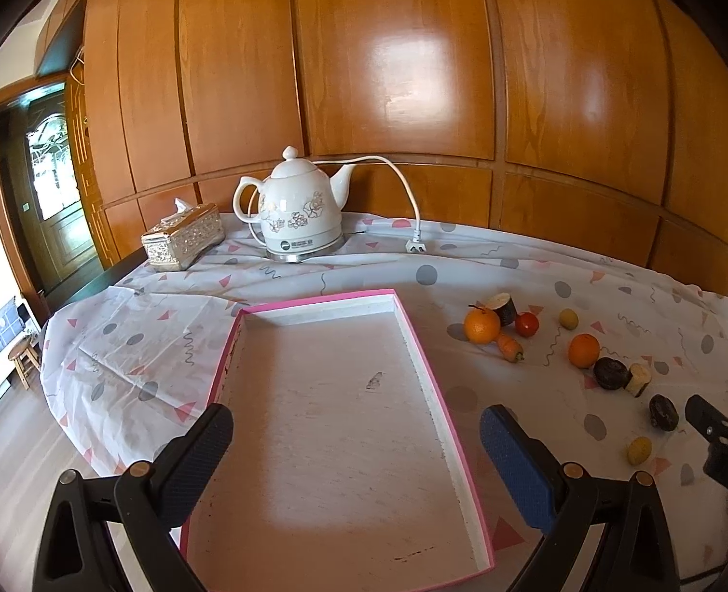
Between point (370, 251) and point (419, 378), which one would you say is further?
point (370, 251)

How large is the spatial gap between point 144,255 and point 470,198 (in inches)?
32.88

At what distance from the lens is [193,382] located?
27.2 centimetres

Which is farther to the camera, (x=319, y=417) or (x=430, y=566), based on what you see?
(x=319, y=417)

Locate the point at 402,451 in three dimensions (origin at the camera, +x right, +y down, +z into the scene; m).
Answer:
(0.030, 0.117, 0.201)

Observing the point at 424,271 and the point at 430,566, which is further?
the point at 424,271

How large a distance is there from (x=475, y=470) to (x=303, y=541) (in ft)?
0.439

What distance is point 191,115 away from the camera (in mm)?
591

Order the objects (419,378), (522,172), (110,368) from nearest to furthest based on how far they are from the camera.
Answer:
(419,378) → (110,368) → (522,172)

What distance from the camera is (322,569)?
0.408 feet

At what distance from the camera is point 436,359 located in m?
0.285

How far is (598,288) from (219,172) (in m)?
0.871

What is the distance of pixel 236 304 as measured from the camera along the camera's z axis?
39.0 centimetres

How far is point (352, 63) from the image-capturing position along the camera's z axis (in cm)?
44.4

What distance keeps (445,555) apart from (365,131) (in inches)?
24.41

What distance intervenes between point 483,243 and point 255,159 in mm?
537

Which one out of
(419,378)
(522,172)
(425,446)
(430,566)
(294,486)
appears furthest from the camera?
(522,172)

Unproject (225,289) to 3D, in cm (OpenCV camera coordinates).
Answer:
(-22.2, -1.2, 43.9)

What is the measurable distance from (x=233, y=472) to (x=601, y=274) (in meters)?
0.549

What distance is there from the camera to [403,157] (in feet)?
1.722

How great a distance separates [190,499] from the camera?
2.41 inches

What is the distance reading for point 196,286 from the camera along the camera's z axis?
18.18 inches

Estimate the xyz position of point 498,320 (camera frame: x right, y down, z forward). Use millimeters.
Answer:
(143, 24, 294)
